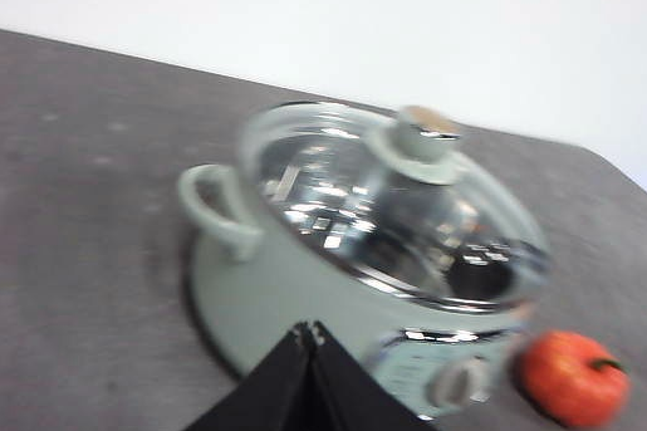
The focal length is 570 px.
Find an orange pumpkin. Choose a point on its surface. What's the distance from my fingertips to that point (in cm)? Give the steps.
Where the fingertips would meet: at (307, 340), depth: about 13.3 cm
Orange pumpkin: at (570, 375), depth: about 46.2 cm
Forward = object depth - fingertip depth = 46.2 - 13.3 = 32.9 cm
Right of the fingertips: about 21.2 cm
Down from the fingertips: about 9.4 cm
Straight-line distance = sqrt(forward^2 + right^2 + down^2) = sqrt(32.9^2 + 21.2^2 + 9.4^2) = 40.3 cm
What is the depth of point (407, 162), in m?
0.374
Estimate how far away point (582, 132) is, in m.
1.176
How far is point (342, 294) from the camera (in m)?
0.320
